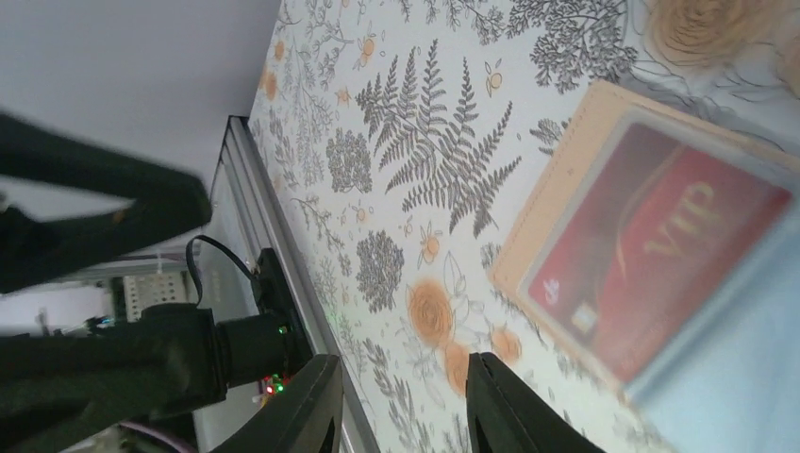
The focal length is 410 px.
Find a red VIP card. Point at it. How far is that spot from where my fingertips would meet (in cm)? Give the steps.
Where the fingertips would meet: pixel (409, 374), depth ≈ 9.5 cm
Red VIP card: pixel (675, 211), depth ≈ 14.2 cm
Forward = object depth - fingertip depth = 14.2 - 9.5 = 4.7 cm
Right of the fingertips ≈ 9.5 cm
Down from the fingertips ≈ -4.0 cm
Straight-line distance = √(forward² + right² + down²) = √(4.7² + 9.5² + (-4.0)²) = 11.3 cm
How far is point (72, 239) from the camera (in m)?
0.11
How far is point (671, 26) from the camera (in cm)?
14.5
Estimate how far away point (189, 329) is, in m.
0.33
